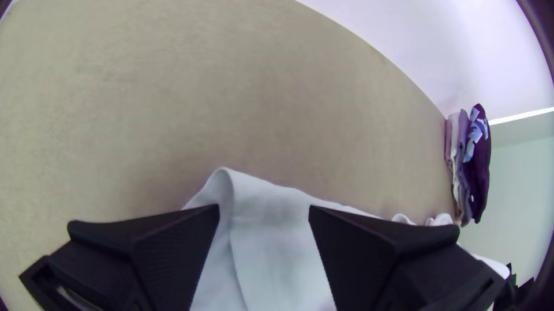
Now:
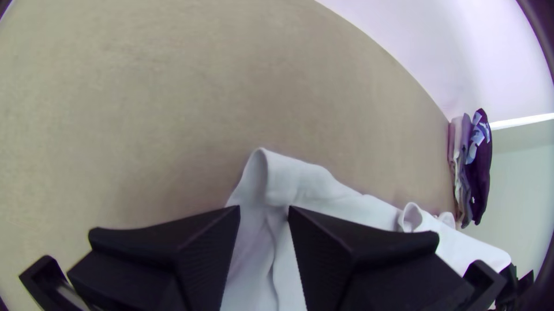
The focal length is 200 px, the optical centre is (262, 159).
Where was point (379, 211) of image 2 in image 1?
hidden
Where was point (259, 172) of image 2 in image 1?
[223, 193]
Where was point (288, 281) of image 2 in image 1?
[261, 295]
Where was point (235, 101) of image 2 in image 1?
[200, 116]
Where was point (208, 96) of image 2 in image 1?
[172, 113]
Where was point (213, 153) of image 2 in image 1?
[178, 171]
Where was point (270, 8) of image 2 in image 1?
[243, 13]
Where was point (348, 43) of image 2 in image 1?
[330, 43]
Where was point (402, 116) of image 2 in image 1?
[392, 117]
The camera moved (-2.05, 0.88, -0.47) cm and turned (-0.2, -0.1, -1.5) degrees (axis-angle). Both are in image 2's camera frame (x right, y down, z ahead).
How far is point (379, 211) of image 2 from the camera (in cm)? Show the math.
In image 1: hidden, so can't triangulate
Depth by eye ≈ 16.3 cm
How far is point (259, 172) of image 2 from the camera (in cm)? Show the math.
In image 1: (223, 193)
Lens distortion: small
Without the rotation = (223, 193) rotated by (0.2, 0.1, 1.5) degrees = (223, 191)
Shift in x = 223 - 259 = -36 px
Pixels from centre = 223 - 262 = -39 px
Depth = (focal length × move right - pixels from centre × move ahead) / shift = (200 × (-2.05) - (-39) × (-0.47)) / (-36) = (-410 - 18.33) / (-36) = -428.33 / (-36) = 11.9 cm
